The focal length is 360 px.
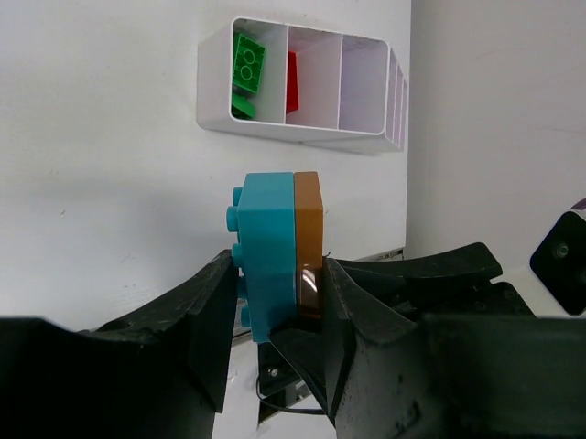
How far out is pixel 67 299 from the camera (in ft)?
1.032

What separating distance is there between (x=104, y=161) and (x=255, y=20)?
0.188 m

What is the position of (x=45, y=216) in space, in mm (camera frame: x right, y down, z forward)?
(-207, -5, 297)

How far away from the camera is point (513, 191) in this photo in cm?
56.8

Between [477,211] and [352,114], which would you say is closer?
[352,114]

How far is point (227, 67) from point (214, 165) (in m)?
0.111

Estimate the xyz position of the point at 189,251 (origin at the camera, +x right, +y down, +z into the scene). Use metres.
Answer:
(-0.111, 0.032, 0.388)

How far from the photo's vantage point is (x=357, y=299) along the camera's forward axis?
95mm

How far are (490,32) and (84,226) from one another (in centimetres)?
64.2

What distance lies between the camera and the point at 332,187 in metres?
0.530

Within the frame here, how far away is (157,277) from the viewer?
1.203 feet

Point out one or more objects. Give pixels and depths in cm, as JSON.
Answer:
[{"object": "red brick", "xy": [293, 82], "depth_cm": 39.2}, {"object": "white tray", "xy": [293, 131], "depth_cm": 37.4}, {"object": "brown brick", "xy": [309, 230], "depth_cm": 13.1}, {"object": "teal brick", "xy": [266, 248], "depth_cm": 13.3}]

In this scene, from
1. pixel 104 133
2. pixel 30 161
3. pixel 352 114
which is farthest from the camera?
pixel 352 114

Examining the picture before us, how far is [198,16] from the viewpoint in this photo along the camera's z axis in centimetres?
36.9

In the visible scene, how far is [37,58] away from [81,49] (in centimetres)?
3.4

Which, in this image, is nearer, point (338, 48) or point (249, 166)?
point (338, 48)

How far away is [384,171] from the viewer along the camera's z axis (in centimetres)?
61.2

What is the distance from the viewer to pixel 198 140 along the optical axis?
15.06 inches
